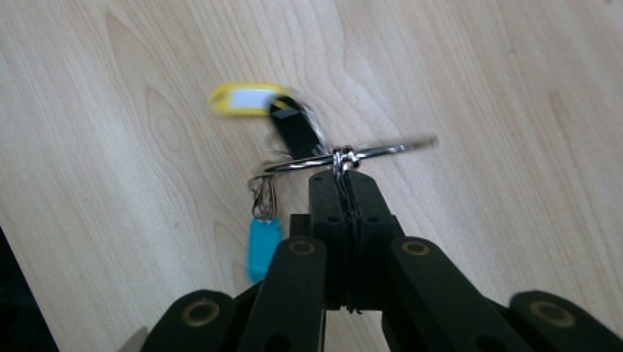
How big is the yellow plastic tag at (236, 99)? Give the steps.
Physical size: about 4.0 cm
Edges: (209, 99), (272, 99)
Size in the image = 272 - 209 = 63 px
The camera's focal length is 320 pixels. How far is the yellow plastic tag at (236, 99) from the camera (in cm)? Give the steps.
Distance = focal length * physical size / size in the image = 320 * 4.0 / 63 = 20.3 cm
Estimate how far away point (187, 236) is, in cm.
20.2
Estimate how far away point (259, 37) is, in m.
0.20
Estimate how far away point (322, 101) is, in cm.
19.9
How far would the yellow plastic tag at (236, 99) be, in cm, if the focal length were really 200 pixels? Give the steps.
Distance = focal length * physical size / size in the image = 200 * 4.0 / 63 = 12.7 cm
